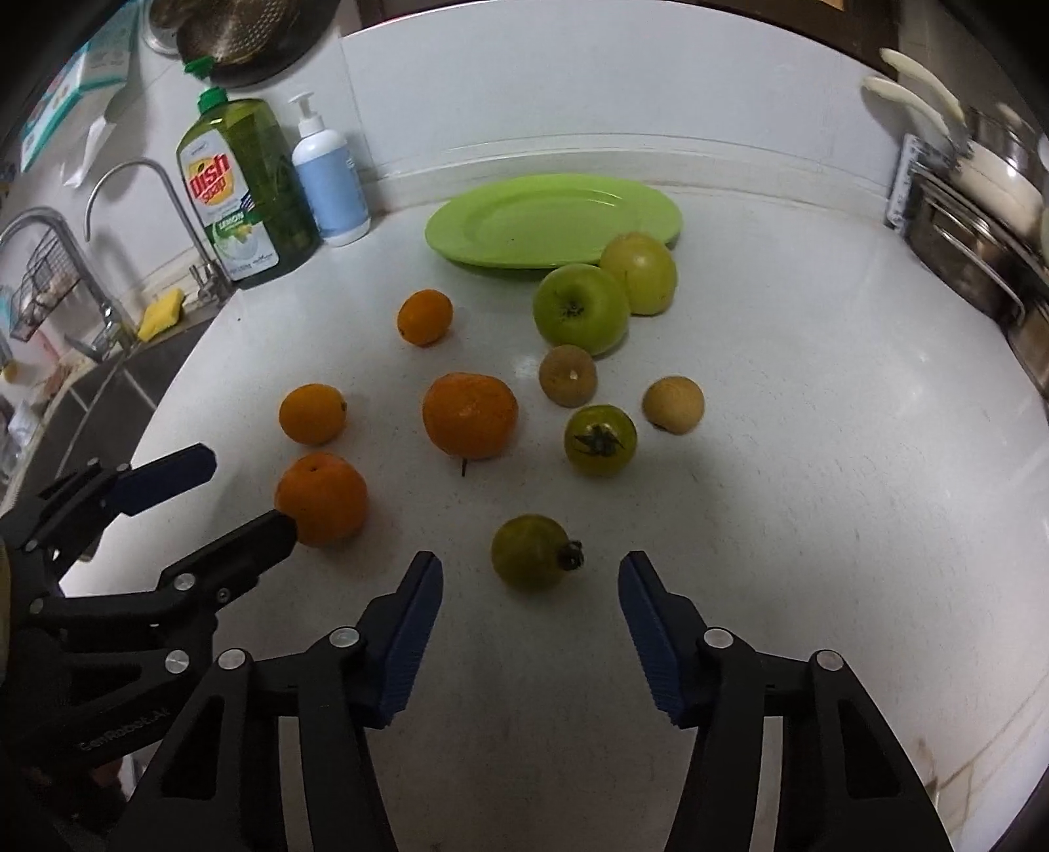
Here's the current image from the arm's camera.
1. Before I pick it up, is the green tomato at (533,551) wider than 0.01 m? (yes/no)
Yes
2. Give me the range from the camera to the green tomato at (533,551).
About 0.134 m
